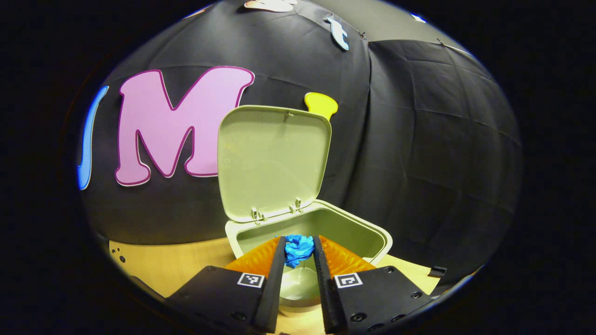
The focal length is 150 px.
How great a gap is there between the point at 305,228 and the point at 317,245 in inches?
8.60

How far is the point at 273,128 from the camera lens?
21.3cm

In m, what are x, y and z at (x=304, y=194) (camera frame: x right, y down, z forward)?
(0.012, 0.051, 0.302)

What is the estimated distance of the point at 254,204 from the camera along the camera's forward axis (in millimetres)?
234

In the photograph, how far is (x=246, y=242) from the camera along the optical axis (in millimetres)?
227

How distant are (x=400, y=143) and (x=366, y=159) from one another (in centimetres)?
21.8

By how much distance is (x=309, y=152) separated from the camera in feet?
0.912

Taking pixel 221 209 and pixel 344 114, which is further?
pixel 344 114

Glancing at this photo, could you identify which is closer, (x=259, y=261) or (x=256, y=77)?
(x=259, y=261)

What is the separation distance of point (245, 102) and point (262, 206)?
0.285 m

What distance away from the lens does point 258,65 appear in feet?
0.950

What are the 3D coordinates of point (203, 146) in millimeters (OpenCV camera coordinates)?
(-221, -67, 289)

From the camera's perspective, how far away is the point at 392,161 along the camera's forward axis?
2.201ft

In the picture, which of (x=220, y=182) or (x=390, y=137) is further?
(x=390, y=137)

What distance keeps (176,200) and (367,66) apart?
1152 mm

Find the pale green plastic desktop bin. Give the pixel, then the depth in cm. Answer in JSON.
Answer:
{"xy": [382, 239], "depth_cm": 18.8}

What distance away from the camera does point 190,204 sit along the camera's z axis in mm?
320

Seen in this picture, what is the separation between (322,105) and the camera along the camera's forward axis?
0.486 meters
